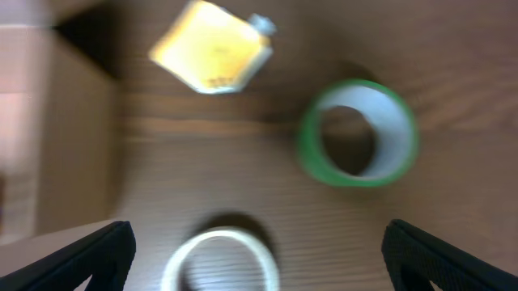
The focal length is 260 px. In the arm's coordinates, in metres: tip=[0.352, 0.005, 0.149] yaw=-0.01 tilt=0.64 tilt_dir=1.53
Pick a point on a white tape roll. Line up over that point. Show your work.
White tape roll: pixel (235, 234)
Where the gripper would land: (253, 215)
Error right in the picture ~ -0.016 m
Error up in the picture ~ -0.016 m
Picture right, in the arm's axes = (cos(yaw), sin(yaw)) = (cos(-0.01), sin(-0.01)) = (1.000, -0.010)
Picture up, in the arm's axes = (-sin(yaw), cos(yaw)) = (0.010, 1.000)
Move = error right * picture right + error up * picture up = -0.016 * (1.000, -0.010) + (-0.016) * (0.010, 1.000) = (-0.016, -0.016) m
Goal = tip + move = (0.352, 0.005) + (-0.016, -0.016) = (0.336, -0.011) m
Length of the move = sqrt((-0.016)**2 + (-0.016)**2) = 0.023 m
Lined up already (within 0.02 m)? 0.023 >= 0.02, so no
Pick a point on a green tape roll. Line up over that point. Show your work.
Green tape roll: pixel (358, 94)
Where the gripper would land: (253, 215)
Error right in the picture ~ 0.095 m
Error up in the picture ~ 0.109 m
Picture right, in the arm's axes = (cos(yaw), sin(yaw)) = (cos(-0.01), sin(-0.01)) = (1.000, -0.010)
Picture up, in the arm's axes = (-sin(yaw), cos(yaw)) = (0.010, 1.000)
Move = error right * picture right + error up * picture up = 0.095 * (1.000, -0.010) + 0.109 * (0.010, 1.000) = (0.096, 0.108) m
Goal = tip + move = (0.352, 0.005) + (0.096, 0.108) = (0.448, 0.113) m
Length of the move = sqrt(0.096**2 + 0.108**2) = 0.144 m
Lined up already (within 0.02 m)? 0.144 >= 0.02, so no
